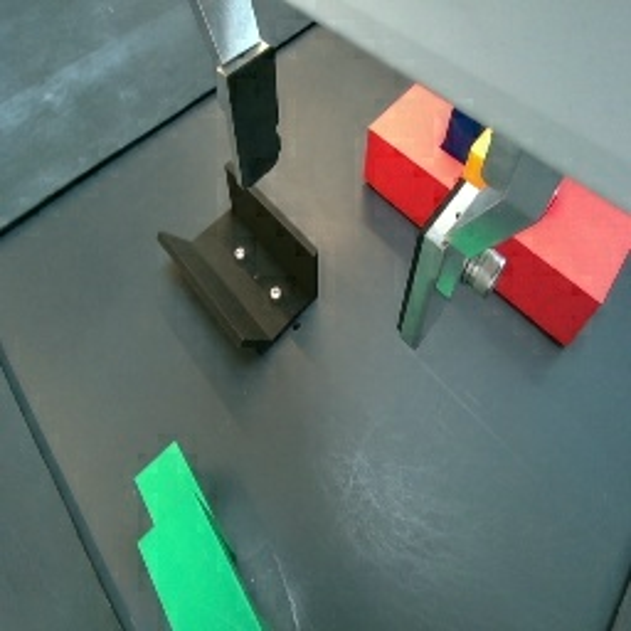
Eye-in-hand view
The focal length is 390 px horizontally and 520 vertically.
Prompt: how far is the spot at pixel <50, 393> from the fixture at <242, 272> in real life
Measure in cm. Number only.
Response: 18.0

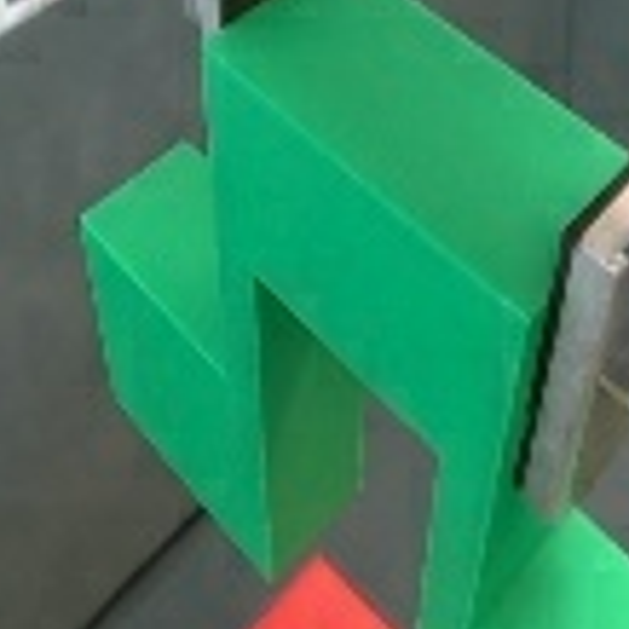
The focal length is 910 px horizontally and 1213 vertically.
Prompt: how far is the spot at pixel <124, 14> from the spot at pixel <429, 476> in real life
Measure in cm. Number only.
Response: 24.8

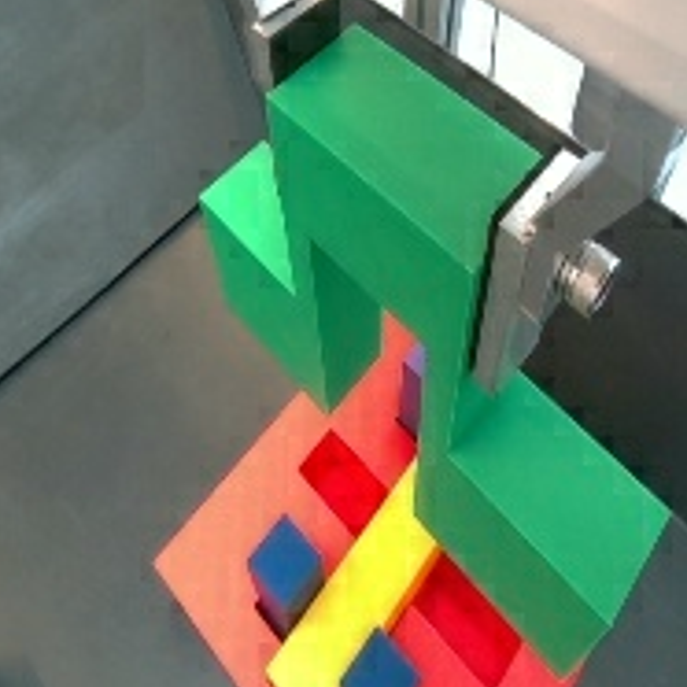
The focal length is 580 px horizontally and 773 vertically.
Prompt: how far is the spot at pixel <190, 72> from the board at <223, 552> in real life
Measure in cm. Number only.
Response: 36.8

